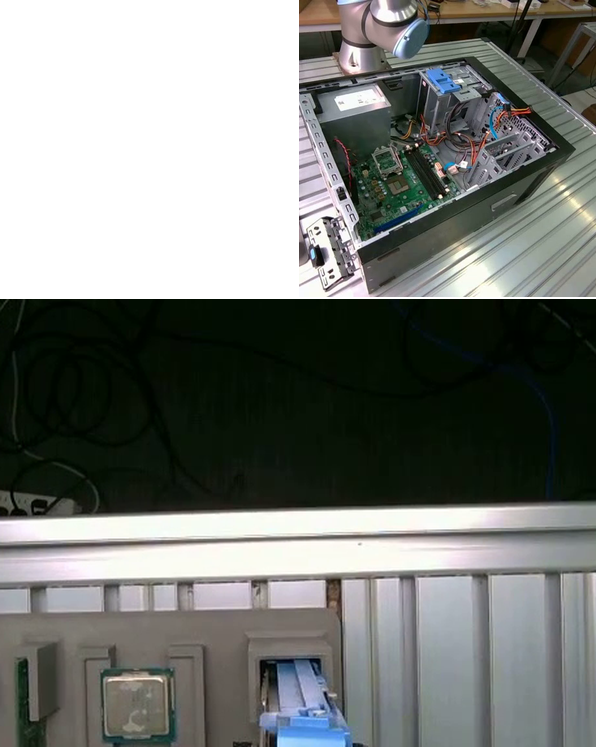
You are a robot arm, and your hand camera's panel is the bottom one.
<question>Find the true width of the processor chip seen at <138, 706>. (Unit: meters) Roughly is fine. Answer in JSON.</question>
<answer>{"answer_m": 0.04}</answer>
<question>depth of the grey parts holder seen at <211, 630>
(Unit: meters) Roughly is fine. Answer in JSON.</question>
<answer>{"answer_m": 0.27}</answer>
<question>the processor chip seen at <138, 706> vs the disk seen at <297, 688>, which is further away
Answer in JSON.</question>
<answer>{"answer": "processor chip"}</answer>
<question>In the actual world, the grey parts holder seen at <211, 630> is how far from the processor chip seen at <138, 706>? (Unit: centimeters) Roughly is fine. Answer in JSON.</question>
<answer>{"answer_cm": 5}</answer>
